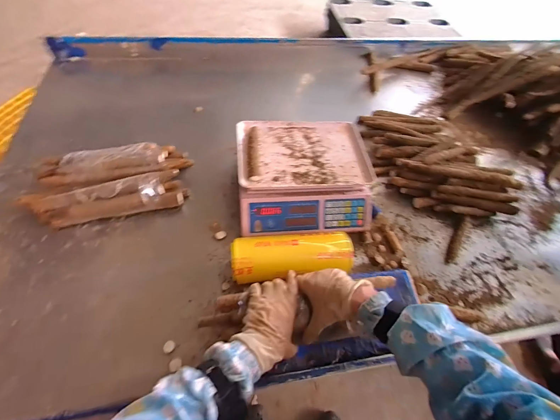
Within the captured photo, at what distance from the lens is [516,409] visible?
0.280 metres

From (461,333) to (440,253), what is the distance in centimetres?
46.0

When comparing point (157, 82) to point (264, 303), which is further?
point (157, 82)

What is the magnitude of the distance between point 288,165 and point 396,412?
3.848 feet

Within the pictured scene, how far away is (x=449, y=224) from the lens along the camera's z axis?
2.665 feet

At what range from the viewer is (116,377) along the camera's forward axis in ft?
1.765

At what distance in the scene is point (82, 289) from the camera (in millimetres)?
629

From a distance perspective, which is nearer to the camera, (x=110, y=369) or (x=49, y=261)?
(x=110, y=369)

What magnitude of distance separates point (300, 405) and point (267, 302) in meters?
1.016

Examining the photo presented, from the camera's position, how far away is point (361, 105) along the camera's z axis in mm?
1102

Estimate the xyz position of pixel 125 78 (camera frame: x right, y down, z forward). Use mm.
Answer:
(-657, -557, 1205)

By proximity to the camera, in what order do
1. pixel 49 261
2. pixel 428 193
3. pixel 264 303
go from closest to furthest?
pixel 264 303, pixel 49 261, pixel 428 193

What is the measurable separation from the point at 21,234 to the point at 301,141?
73.5 centimetres

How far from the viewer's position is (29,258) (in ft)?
2.131

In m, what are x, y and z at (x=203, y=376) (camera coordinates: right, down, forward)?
(-0.099, 0.214, 0.365)

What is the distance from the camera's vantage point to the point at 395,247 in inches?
29.66

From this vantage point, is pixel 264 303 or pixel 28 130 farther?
pixel 28 130

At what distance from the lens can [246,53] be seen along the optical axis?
123.3 cm

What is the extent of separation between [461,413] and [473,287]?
1.685ft

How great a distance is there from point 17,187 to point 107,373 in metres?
0.577

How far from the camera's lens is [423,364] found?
1.178 feet

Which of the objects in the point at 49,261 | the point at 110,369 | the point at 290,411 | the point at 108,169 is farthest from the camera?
the point at 290,411

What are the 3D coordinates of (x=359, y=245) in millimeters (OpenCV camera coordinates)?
(215, 95, 764)
